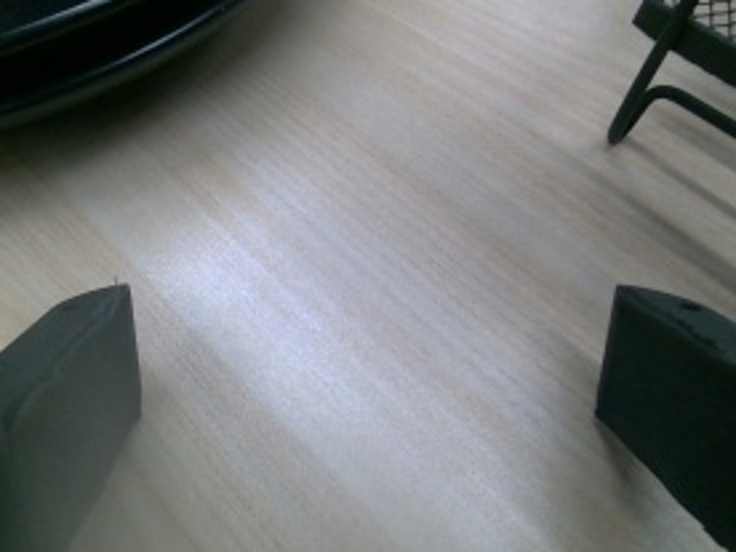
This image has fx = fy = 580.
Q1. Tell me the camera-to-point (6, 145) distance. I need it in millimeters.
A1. 124 mm

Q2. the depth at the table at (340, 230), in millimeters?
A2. 119 mm

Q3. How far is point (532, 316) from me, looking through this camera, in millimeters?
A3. 113 mm

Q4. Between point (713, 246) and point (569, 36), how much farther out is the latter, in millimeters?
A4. 30 mm

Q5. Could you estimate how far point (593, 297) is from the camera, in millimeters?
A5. 116 mm

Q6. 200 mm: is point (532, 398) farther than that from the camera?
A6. no

